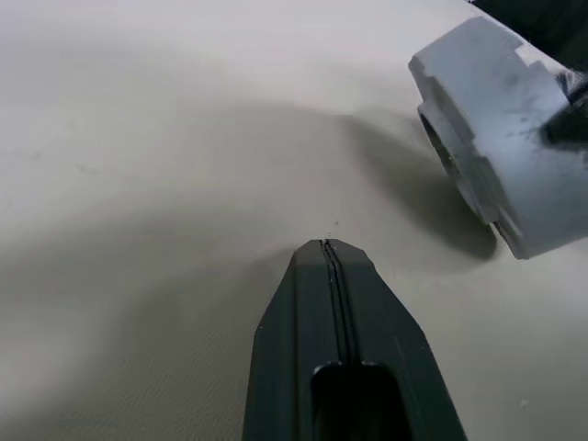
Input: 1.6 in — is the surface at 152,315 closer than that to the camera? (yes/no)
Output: no
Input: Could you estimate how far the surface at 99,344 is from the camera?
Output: 3.2 in
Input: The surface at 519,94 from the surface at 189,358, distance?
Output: 4.4 in
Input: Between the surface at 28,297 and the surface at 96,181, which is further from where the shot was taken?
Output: the surface at 96,181
